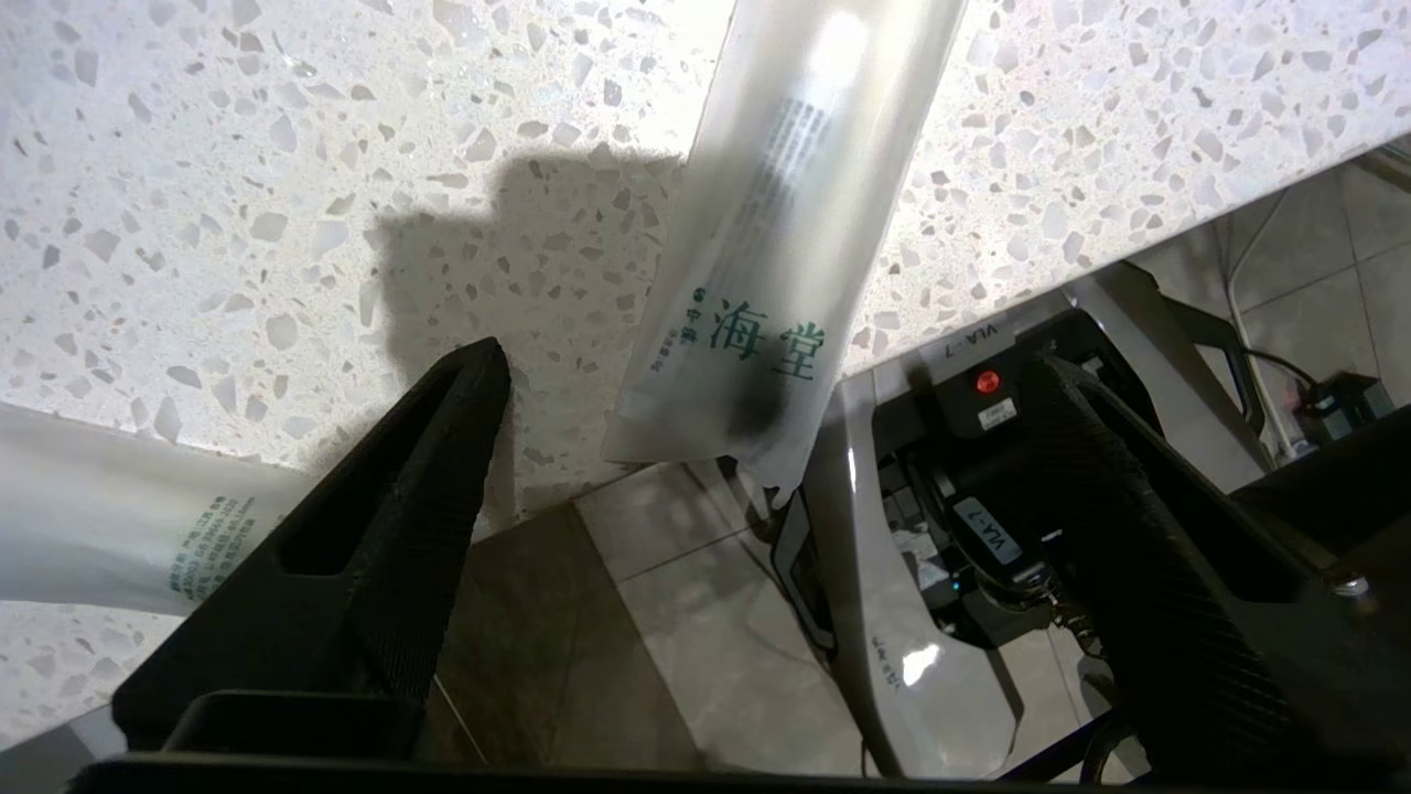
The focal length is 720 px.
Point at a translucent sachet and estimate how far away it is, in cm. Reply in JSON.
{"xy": [787, 243], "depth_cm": 11.2}
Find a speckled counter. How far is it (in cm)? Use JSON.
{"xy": [221, 164], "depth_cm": 11.8}
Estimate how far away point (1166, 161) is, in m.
0.129
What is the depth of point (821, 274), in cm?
11.3
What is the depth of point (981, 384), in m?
0.775
